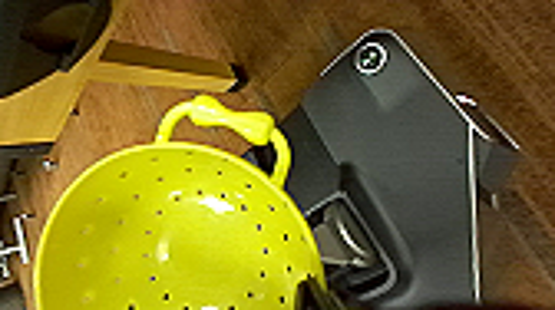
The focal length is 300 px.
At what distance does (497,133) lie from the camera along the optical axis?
461mm

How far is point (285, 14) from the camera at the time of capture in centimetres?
97.0

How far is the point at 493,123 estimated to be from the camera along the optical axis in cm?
47.9

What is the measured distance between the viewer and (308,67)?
36.87 inches

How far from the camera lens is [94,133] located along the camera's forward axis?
190.2cm

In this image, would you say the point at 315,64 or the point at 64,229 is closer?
the point at 64,229

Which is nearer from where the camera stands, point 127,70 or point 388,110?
point 388,110

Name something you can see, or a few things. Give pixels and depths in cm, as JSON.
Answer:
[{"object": "yellow perforated bowl", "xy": [173, 239], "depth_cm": 15.3}]

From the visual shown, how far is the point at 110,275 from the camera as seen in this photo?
0.458 ft

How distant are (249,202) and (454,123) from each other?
1.392ft

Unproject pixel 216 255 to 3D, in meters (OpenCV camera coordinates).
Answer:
(-0.030, 0.051, 0.151)

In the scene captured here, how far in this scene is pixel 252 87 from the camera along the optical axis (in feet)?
3.572

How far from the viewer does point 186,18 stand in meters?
1.288

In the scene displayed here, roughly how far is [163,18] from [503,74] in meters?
1.353

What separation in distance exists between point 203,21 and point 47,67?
0.980 metres

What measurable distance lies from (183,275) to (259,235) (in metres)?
0.045

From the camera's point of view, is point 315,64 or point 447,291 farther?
point 315,64

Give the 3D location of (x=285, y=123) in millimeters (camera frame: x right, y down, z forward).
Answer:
(22, -77, 731)
